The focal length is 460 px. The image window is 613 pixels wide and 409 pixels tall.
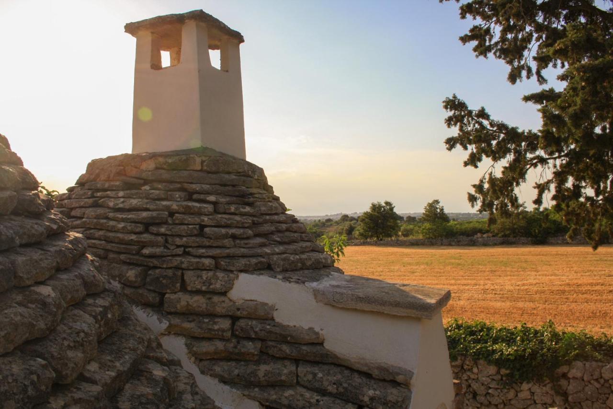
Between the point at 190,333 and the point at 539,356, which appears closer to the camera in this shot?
the point at 190,333

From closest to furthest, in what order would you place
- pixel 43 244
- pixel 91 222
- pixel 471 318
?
pixel 43 244
pixel 91 222
pixel 471 318

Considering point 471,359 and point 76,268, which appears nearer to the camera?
point 76,268

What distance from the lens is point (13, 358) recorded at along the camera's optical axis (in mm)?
2186

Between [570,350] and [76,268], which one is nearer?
[76,268]

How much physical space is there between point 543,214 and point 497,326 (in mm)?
5438

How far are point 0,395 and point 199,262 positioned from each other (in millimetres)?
2358

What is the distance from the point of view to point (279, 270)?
14.8ft

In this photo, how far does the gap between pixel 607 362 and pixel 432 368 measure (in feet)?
16.8

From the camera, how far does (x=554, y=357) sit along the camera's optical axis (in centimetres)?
757

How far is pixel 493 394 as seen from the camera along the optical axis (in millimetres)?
7941

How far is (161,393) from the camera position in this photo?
2.84 m

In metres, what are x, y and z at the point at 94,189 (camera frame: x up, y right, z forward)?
(0.17, -2.38, 5.17)

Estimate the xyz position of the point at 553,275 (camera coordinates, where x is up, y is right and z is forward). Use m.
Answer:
(-3.46, 11.99, 22.34)

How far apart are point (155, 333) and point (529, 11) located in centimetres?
997

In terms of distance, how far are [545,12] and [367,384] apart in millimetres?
9574

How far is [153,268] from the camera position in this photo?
4379 mm

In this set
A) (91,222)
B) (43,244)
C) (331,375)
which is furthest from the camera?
(91,222)

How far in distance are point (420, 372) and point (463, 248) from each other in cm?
3618

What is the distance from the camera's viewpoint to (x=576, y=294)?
17391 millimetres

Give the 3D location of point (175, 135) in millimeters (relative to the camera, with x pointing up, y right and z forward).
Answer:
(825, -1572, 5551)

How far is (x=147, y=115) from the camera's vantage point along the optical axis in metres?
5.78

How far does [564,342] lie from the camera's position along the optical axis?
7605 millimetres
